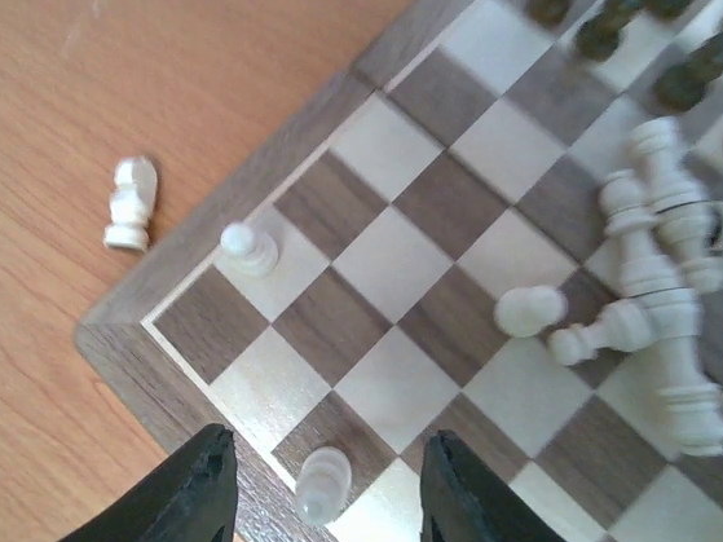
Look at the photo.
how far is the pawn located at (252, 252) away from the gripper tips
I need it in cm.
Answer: Around 7.9 centimeters.
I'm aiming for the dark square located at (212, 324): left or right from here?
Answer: Left.
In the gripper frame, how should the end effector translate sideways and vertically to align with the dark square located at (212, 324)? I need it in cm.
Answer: 4.3 centimeters left, 2.4 centimeters down.
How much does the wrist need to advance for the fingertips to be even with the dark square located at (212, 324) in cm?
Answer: Around 8.0 centimeters.
